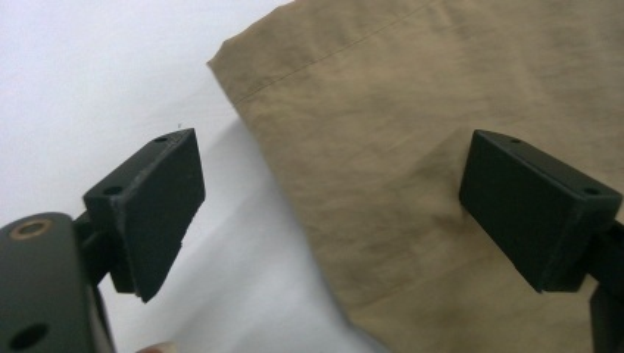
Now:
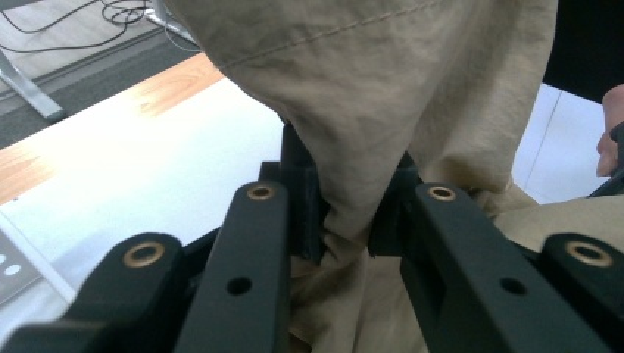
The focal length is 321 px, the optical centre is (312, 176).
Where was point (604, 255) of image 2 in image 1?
on the gripper
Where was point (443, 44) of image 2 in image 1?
moved
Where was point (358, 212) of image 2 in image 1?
moved
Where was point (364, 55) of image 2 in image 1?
moved
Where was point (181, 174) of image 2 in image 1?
[16, 105]
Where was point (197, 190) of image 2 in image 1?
[44, 148]
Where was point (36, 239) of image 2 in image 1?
out of view
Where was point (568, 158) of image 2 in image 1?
out of view
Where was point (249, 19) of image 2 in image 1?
moved
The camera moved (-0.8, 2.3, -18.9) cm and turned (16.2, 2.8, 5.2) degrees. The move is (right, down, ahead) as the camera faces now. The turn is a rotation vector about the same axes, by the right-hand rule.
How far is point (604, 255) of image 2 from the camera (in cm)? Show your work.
Same point in image 1: it moves with the camera, so can't triangulate
Depth ≈ 6.3 cm
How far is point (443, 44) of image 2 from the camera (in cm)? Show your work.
Same point in image 1: it moved, so can't triangulate
Depth ≈ 7.6 cm
